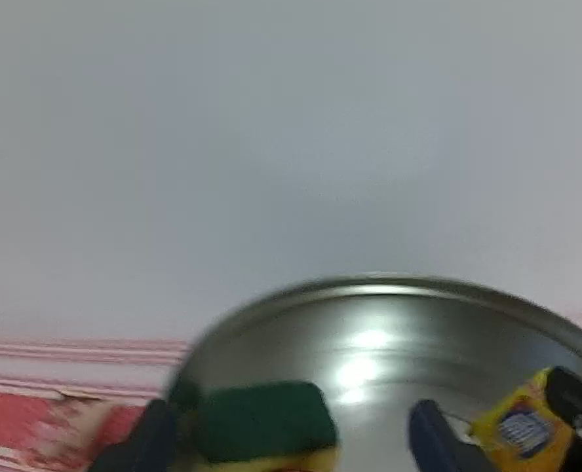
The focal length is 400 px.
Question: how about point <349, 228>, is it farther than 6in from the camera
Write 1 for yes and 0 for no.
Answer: 1

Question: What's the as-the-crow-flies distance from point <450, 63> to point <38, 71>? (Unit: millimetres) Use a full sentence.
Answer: Point <450, 63> and point <38, 71> are 302mm apart.

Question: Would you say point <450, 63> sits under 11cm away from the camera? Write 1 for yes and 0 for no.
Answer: 0

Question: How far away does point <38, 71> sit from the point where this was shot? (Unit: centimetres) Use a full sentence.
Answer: Relative to the camera, point <38, 71> sits at a depth of 23.8cm.

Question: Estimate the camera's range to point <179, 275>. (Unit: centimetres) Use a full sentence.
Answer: The range from the camera to point <179, 275> is 30.3cm.

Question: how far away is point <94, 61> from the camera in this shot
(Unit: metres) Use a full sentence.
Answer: Point <94, 61> sits 0.243m from the camera.

